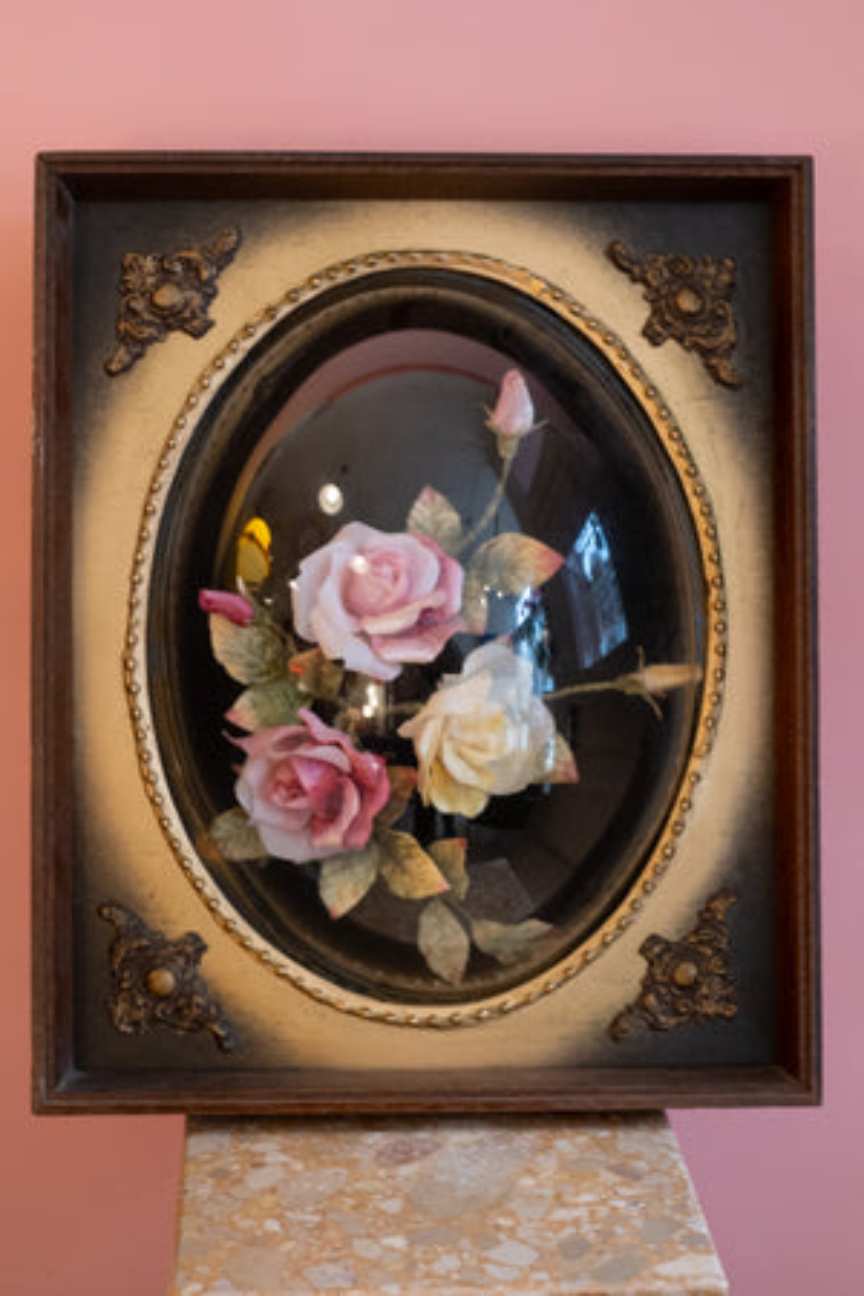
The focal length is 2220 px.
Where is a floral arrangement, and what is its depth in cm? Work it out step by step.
Pixel: (349, 704)
Endpoints: (349, 911), (505, 375)
Span in pixels = √((505 − 349)² + (911 − 375)²) = 558 px
True span ≈ 24.3 cm
Depth = focal length × true span / span in pixels = 2220 × 24.3 / 558 = 96.7 cm
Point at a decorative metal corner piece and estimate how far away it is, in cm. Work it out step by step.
Pixel: (159, 980)
Endpoints: (99, 908), (226, 1049)
Span in pixels = √((226 − 99)² + (1049 − 908)²) = 190 px
True span ≈ 8.3 cm
Depth = focal length × true span / span in pixels = 2220 × 8.3 / 190 = 97.0 cm
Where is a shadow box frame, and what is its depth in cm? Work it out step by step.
Pixel: (110, 525)
Endpoints: (404, 162), (430, 1104)
Span in pixels = √((430 − 404)² + (1104 − 162)²) = 942 px
True span ≈ 41.6 cm
Depth = focal length × true span / span in pixels = 2220 × 41.6 / 942 = 98.0 cm
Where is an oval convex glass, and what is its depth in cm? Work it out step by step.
Pixel: (424, 637)
Endpoints: (424, 1000), (430, 263)
Span in pixels = √((430 − 424)² + (1000 − 263)²) = 737 px
True span ≈ 32.4 cm
Depth = focal length × true span / span in pixels = 2220 × 32.4 / 737 = 97.6 cm
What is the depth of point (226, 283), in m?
0.982
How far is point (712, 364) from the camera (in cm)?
98.4
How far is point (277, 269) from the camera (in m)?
0.982
